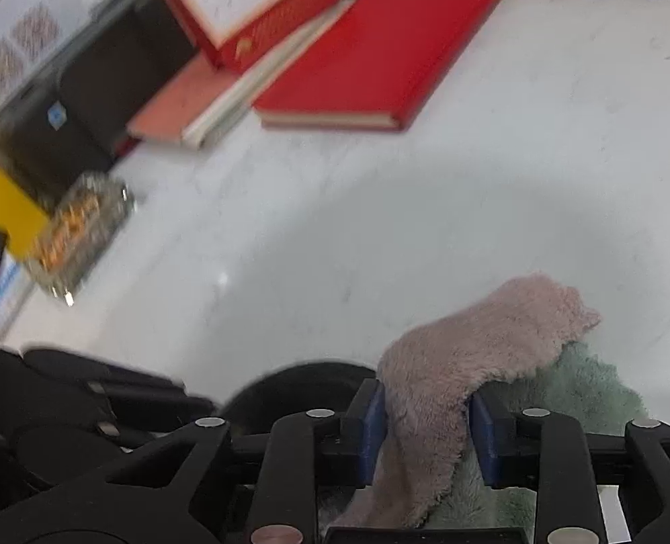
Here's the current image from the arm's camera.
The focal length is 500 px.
the point at column 266, row 354 depth	0.318 m.
depth at the point at column 165, row 43	0.604 m.
the point at column 462, row 118 depth (from camera)	0.365 m.
nearer of the point at column 253, row 416 and the point at column 630, row 440	The point at column 630, row 440.
